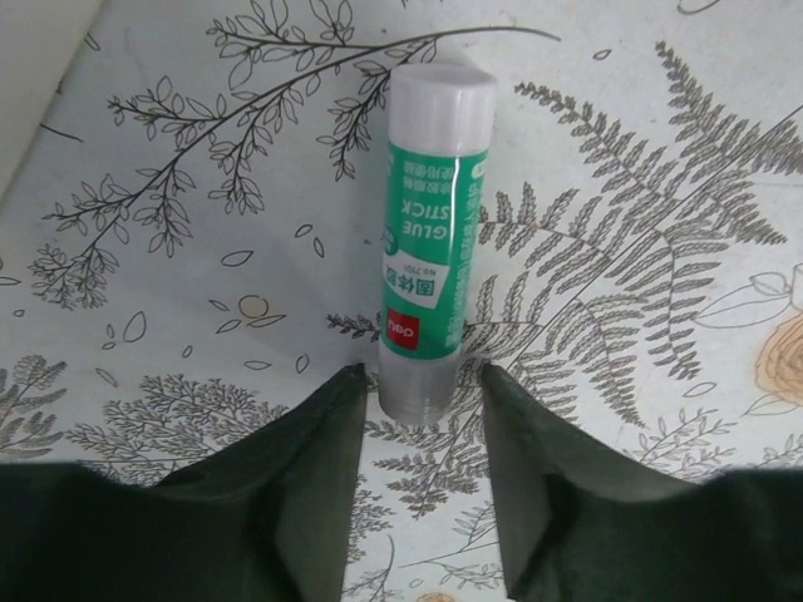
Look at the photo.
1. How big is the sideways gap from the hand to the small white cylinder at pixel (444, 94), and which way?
0.2 inches right
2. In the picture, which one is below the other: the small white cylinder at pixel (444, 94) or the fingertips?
the fingertips
